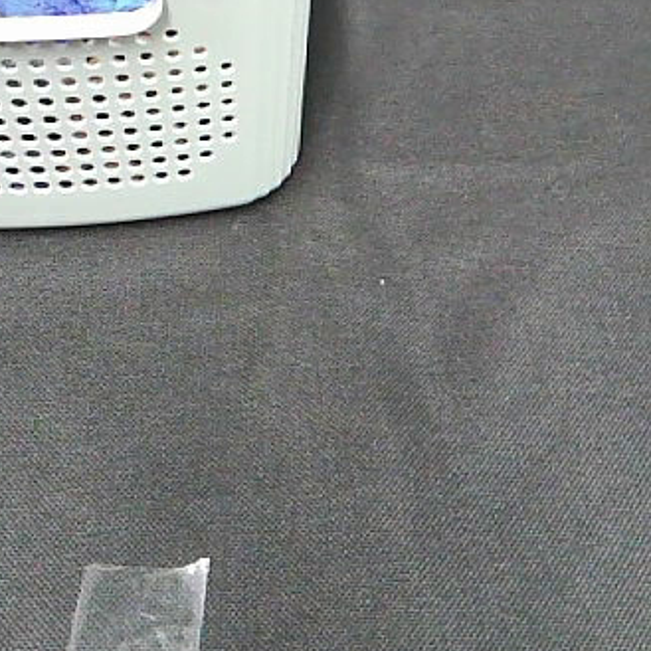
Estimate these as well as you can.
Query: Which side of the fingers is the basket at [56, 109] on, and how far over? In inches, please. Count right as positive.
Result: -4.1
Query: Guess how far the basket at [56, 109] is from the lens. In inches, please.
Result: 15.3
